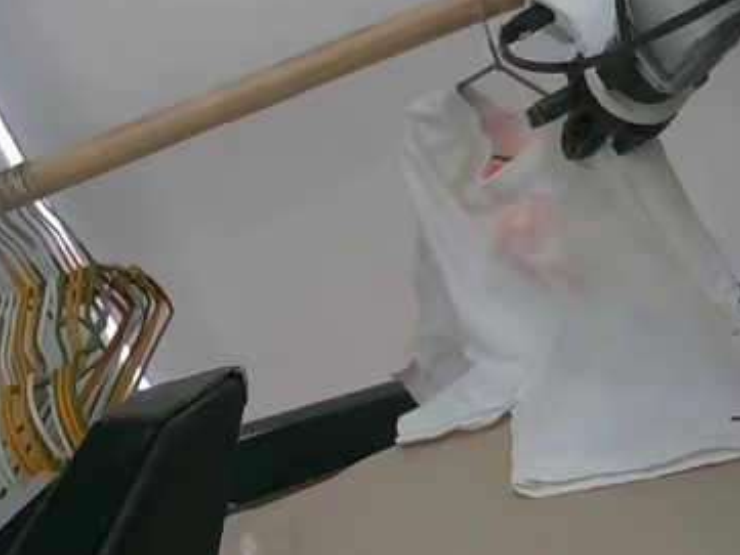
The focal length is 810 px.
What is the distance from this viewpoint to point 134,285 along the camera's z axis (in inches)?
30.51

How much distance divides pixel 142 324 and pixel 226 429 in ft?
2.289

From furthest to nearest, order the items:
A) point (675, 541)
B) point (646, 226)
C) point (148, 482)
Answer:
1. point (646, 226)
2. point (675, 541)
3. point (148, 482)

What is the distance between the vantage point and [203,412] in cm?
8.8

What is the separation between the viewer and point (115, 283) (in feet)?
2.468

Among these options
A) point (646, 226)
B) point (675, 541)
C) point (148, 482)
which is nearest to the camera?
point (148, 482)

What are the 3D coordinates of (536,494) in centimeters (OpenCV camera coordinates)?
(11.2, 14.7, 53.0)

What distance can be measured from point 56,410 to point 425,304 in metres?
0.325

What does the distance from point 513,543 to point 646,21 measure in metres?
0.314

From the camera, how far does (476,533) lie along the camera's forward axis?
0.517m

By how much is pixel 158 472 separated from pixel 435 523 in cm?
50.0

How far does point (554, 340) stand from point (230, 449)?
1.907 feet

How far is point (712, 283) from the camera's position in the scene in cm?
54.1

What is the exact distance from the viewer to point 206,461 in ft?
0.285

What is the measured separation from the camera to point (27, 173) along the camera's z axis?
650mm

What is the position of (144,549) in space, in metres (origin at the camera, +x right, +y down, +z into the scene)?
(-0.020, 0.024, 0.070)

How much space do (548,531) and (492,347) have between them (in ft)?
0.701

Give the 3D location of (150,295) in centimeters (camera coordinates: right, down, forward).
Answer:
(-20.8, 1.9, 79.1)

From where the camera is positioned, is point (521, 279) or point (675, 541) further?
point (521, 279)

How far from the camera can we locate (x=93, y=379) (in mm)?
630

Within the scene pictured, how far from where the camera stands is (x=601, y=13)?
1.463 ft

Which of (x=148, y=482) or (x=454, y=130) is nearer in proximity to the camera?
(x=148, y=482)

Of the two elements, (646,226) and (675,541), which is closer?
(675,541)
